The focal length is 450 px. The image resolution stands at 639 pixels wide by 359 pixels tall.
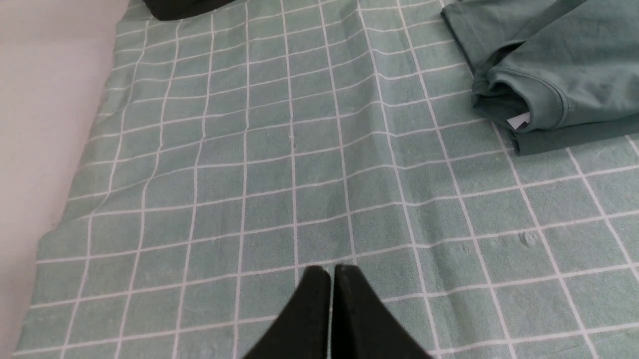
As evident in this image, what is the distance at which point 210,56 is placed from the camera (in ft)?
1.837

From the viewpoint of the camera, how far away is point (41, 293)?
39.3 cm

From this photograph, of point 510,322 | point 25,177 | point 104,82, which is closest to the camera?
point 510,322

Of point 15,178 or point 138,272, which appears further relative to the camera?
point 15,178

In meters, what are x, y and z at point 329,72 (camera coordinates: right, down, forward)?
(0.009, -0.124, 0.498)

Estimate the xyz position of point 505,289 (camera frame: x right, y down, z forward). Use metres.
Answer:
(0.130, 0.074, 0.320)

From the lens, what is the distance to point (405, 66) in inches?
18.90

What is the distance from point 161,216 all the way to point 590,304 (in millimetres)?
352

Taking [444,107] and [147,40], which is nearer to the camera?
[444,107]

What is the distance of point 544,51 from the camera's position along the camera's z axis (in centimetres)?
40.5

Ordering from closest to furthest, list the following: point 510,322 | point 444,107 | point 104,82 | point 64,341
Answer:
point 510,322 → point 64,341 → point 444,107 → point 104,82

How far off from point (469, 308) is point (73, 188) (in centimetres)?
39.7

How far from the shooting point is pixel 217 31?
58.7cm

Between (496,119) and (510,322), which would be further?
(496,119)

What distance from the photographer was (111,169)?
1.540ft

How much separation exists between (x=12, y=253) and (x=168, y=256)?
182mm

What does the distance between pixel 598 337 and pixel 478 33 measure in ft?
1.041

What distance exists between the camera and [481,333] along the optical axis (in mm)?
305

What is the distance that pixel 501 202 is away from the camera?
1.185ft

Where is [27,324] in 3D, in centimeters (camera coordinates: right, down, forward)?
(-24.6, 11.7, 37.8)

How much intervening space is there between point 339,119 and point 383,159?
0.076 meters

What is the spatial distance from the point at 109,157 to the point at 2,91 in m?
0.279

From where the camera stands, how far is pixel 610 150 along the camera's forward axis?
0.371m
